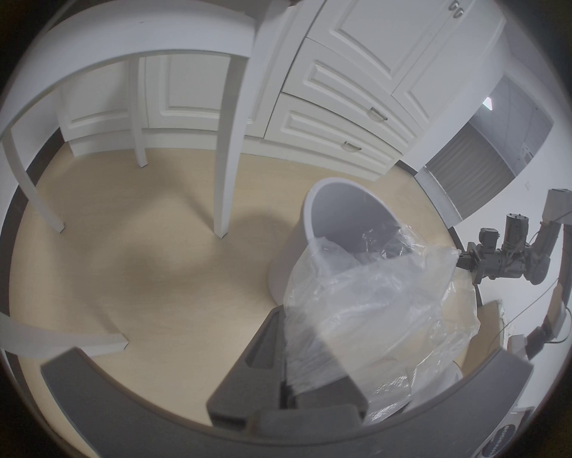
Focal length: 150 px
point-to-point distance the spot at pixel 263,166–the spot at pixel 220,93 (inches):
11.5
the spot at pixel 151,304 depth (inches):
8.9
viewer distance to the spot at pixel 220,93 (inches):
13.3
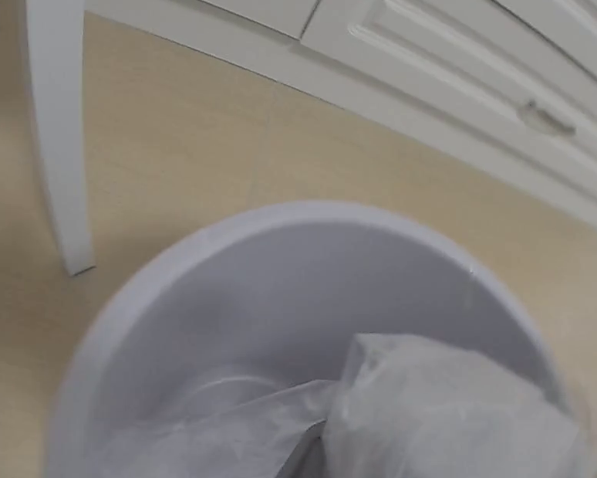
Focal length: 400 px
point-to-point distance the spot at pixel 345,318–the spot at pixel 15,129 (inches):
15.7
the spot at pixel 345,318 depth (inches):
9.5
viewer distance to the spot at pixel 359,103 (inches):
23.2
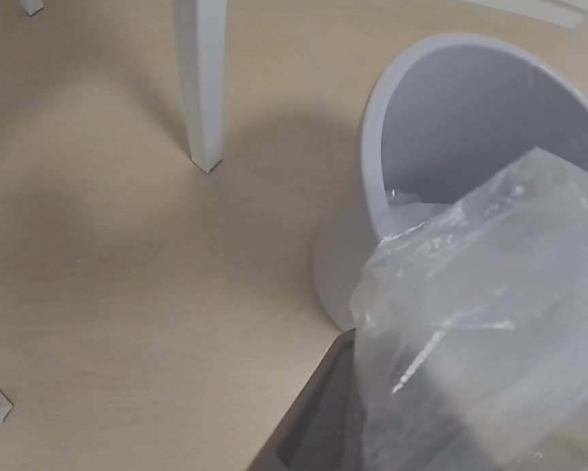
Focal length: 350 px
point-to-point distance the spot at pixel 169,346–the spot at pixel 237,278 (inches):
3.6
the spot at pixel 225,55 depth (inches):
17.0
viewer distance to the spot at pixel 237,278 (inches):
14.3
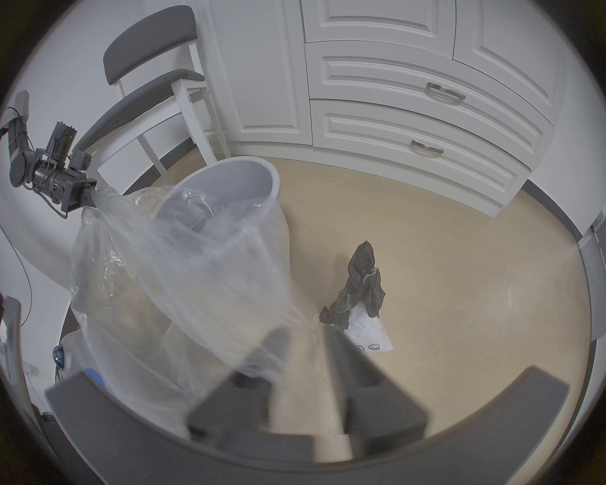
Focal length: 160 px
point-to-point distance the spot at pixel 361,216–the spot at pixel 379,135 (inches):
10.9
the spot at pixel 288,151 depth (inches):
25.8
viewer distance to the spot at pixel 379,135 (inches):
17.4
